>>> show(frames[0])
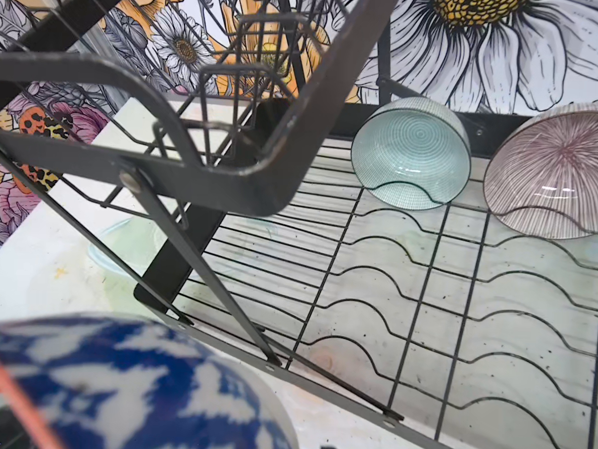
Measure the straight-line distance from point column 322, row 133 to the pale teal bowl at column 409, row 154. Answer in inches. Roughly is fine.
11 in
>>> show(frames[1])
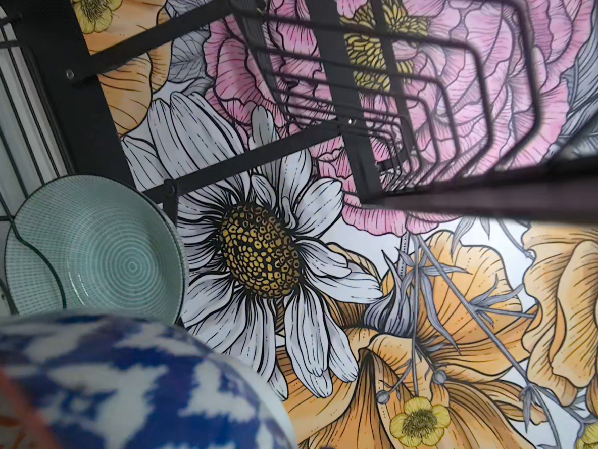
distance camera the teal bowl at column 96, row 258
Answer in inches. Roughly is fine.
9 in
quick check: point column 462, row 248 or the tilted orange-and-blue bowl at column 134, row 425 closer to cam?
The tilted orange-and-blue bowl at column 134, row 425
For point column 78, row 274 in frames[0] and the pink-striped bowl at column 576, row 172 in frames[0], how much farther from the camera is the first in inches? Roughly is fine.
5 in
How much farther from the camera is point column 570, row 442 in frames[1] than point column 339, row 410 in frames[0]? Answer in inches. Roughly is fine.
3 in
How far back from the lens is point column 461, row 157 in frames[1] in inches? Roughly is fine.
14 in
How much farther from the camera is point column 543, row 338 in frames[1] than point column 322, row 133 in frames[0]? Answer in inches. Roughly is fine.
9 in
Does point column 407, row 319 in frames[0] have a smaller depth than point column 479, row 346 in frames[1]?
Yes
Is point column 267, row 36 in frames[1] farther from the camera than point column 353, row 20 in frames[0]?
Yes
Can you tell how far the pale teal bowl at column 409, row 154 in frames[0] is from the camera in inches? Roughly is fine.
14 in
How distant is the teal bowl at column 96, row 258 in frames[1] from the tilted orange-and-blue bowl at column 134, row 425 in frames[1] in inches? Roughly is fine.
8 in
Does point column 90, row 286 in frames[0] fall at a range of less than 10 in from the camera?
No
